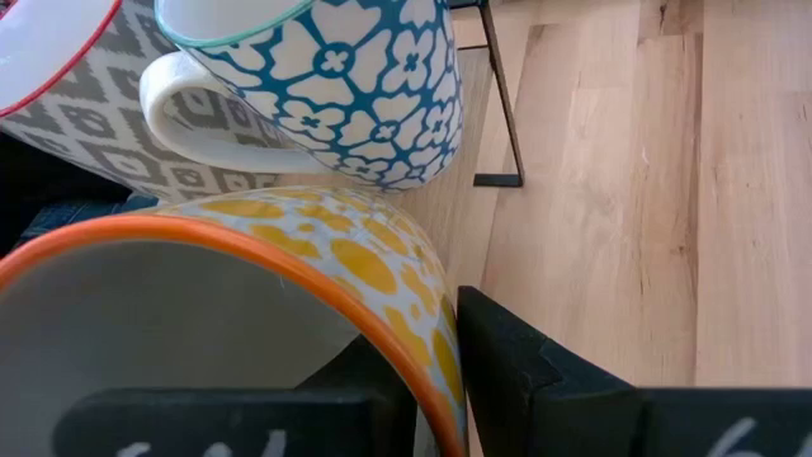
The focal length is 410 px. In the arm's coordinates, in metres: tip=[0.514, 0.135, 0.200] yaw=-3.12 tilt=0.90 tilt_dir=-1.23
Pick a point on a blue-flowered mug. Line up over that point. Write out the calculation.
Blue-flowered mug: pixel (339, 65)
Going straight down, the gripper lands at: (442, 301)
Error right in the image ~ -0.017 m
Error up in the image ~ 0.059 m
Image right, in the arm's axes = (cos(yaw), sin(yaw)) = (cos(-3.12), sin(-3.12)) = (-1.000, -0.022)
Image up, in the arm's axes = (-sin(yaw), cos(yaw)) = (0.022, -1.000)
Move = error right * image right + error up * image up = -0.017 * (-1.000, -0.022) + 0.059 * (0.022, -1.000) = (0.018, -0.059) m
Target = tip + move = (0.514, 0.135) + (0.018, -0.059) = (0.532, 0.076) m
Length of the move = sqrt(0.018**2 + (-0.059)**2) = 0.062 m
Lined up before moving (within 0.02 m)? 0.062 >= 0.02, so no
